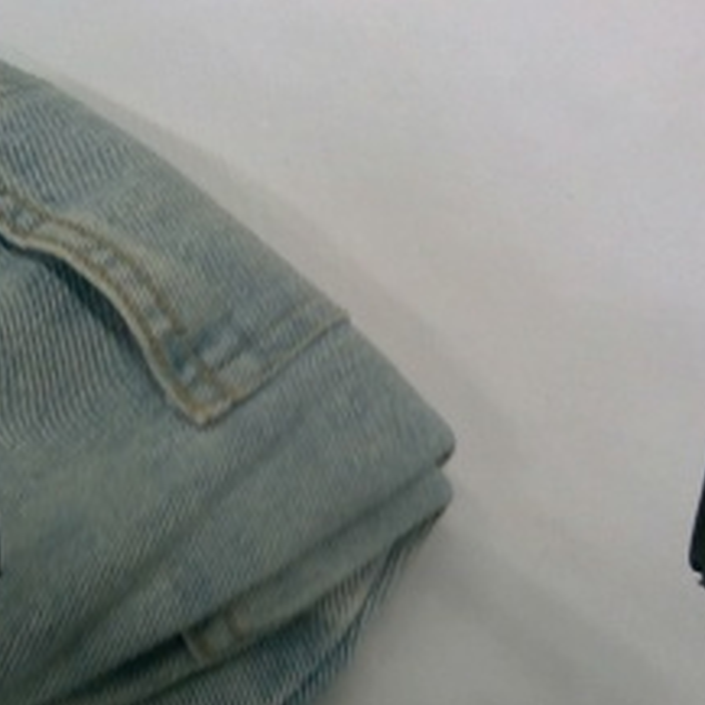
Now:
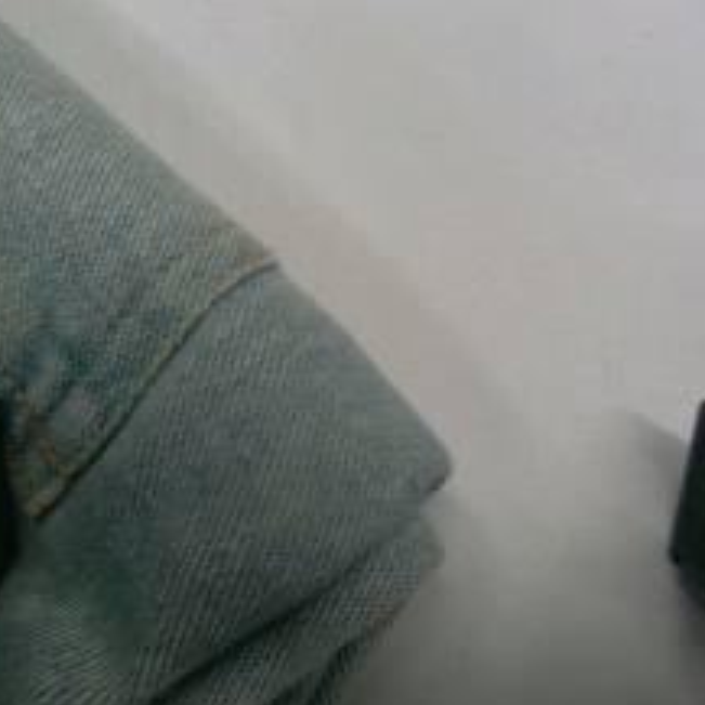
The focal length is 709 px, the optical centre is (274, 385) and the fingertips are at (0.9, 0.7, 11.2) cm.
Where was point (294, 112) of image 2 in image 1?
[352, 228]
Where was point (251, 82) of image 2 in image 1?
[323, 209]
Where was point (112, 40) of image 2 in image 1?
[226, 180]
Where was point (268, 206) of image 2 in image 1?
[338, 289]
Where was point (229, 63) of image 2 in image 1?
[307, 196]
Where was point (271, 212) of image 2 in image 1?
[343, 288]
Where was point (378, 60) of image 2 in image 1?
[407, 197]
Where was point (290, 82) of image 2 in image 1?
[349, 209]
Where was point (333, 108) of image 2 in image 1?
[378, 227]
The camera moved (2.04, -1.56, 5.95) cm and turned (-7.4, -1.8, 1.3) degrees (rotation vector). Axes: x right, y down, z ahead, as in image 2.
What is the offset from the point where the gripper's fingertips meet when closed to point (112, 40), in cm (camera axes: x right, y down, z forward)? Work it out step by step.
Match in image 1: (226, 180)
Lens distortion: small
Corrected for the turn = (226, 180) rotated by (7.4, 1.8, -1.3) degrees = (241, 78)
Disparity in x = 241 - 112 = 129 px
Pixels from centre = 241 - 274 = -33 px
Depth = (focal length × move right - pixels from centre × move ahead) / disparity = (709 × 2.04 - (-33) × 5.95) / 129 = (1446.36 - (-196.35)) / 129 = 1642.71 / 129 = 12.7 cm
Right of the camera = (x - centre x) × depth / focal length = (112 - 274) × 12.7 / 709 = -2.9 cm
Down from the camera = (y - centre y) × depth / focal length = (40 - 385) × 12.7 / 709 = -6.2 cm
Offset = (right, down, depth) - fingertips = (-2.9, -6.2, 12.7) - (0.9, 0.7, 11.2) = (-3.8, -6.9, 1.5) cm
Would closing now pinch that exact spot? no
